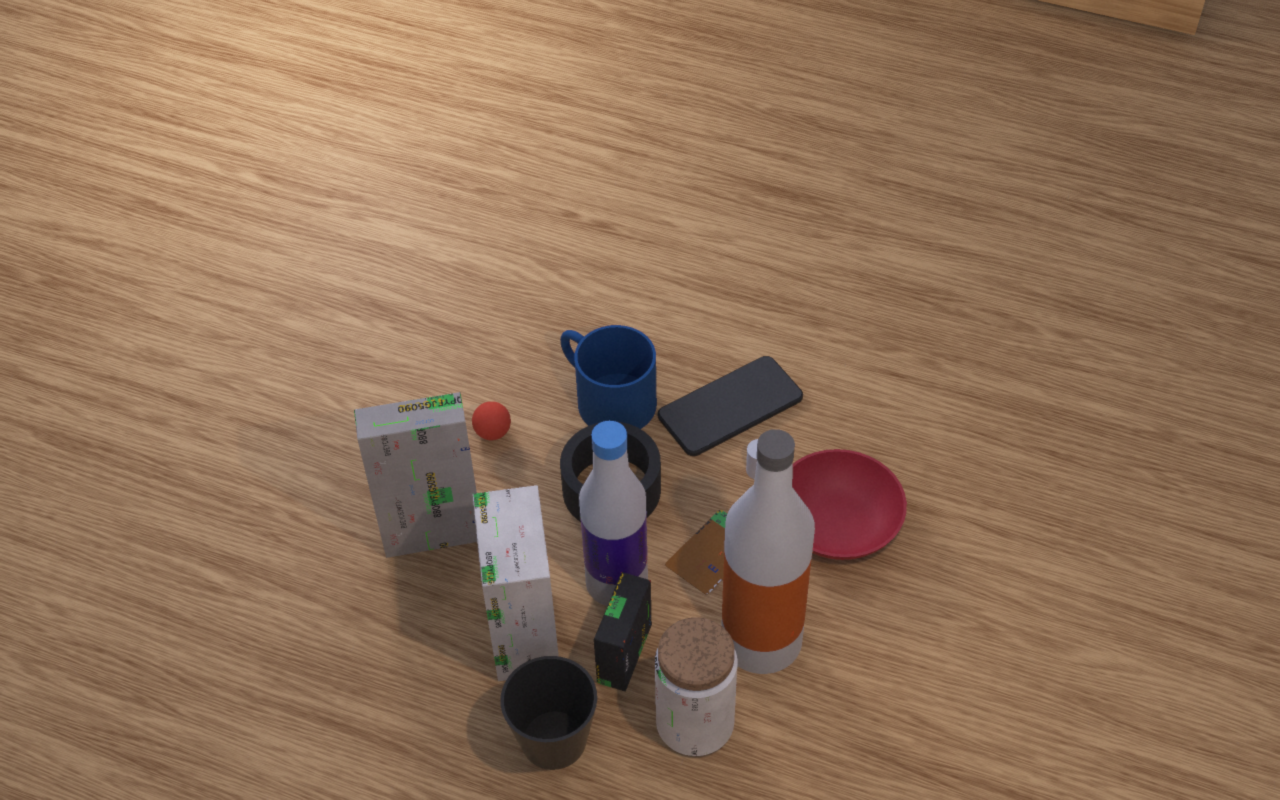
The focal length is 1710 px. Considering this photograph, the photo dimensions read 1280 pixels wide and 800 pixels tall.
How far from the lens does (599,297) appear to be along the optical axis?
73.57 inches

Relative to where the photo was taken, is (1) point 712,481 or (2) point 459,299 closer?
(1) point 712,481

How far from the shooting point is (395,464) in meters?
1.55

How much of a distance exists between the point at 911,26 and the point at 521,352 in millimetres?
707

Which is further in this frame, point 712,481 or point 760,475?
point 712,481

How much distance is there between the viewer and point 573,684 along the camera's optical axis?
151.4 cm

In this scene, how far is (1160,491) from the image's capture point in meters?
1.69

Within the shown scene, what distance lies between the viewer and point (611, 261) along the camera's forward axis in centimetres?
190.2

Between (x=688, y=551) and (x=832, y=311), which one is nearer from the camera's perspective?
(x=688, y=551)

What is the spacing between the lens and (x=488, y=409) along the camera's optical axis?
172.3 cm

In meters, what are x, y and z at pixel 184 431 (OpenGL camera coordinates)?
(-0.471, -0.033, -1.763)

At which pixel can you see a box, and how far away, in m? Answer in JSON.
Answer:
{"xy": [419, 473], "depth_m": 1.567}

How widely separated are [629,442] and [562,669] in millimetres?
281

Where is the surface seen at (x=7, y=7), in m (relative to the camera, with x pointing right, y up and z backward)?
(-0.816, 0.506, -2.201)

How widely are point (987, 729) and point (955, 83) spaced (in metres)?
0.87

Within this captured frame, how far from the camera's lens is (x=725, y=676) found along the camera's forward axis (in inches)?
56.41

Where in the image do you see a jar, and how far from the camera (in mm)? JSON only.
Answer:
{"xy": [695, 686], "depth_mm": 1424}

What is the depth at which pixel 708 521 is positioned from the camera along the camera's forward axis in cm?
168.0

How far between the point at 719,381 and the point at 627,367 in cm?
9.7
